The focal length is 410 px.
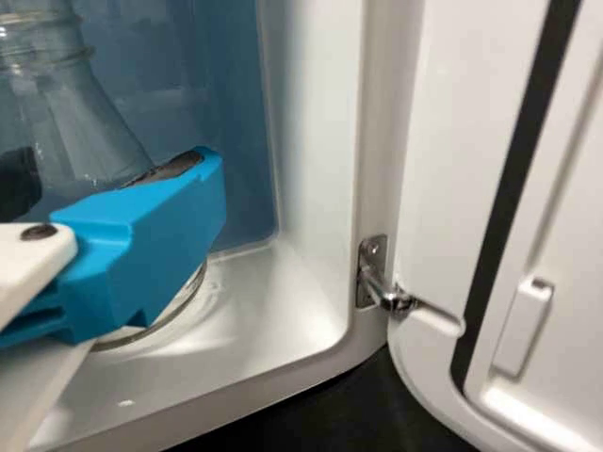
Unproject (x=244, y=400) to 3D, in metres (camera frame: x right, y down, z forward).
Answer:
(-0.022, 0.072, 0.171)

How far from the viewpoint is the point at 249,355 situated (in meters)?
0.17

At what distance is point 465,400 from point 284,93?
140 mm

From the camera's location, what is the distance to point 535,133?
97 millimetres

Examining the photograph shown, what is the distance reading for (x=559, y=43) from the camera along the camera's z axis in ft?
0.28

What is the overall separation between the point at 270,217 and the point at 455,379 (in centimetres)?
12.4

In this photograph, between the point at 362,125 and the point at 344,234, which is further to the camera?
the point at 344,234

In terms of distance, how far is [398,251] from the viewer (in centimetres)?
14.5

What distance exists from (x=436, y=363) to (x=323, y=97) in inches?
4.11

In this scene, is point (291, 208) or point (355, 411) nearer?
point (355, 411)

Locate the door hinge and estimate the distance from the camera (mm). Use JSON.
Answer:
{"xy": [382, 282], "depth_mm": 155}

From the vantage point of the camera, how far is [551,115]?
0.306ft

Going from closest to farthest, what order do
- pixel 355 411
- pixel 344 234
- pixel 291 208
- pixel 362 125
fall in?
pixel 362 125 < pixel 344 234 < pixel 355 411 < pixel 291 208

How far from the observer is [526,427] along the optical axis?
0.14m

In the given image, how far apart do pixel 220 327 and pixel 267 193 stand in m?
0.08

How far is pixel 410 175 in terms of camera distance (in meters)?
0.13

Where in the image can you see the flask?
(86,121)

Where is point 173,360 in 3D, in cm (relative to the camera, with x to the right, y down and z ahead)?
(-5.1, 5.5, 17.1)

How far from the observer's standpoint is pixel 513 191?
106 mm
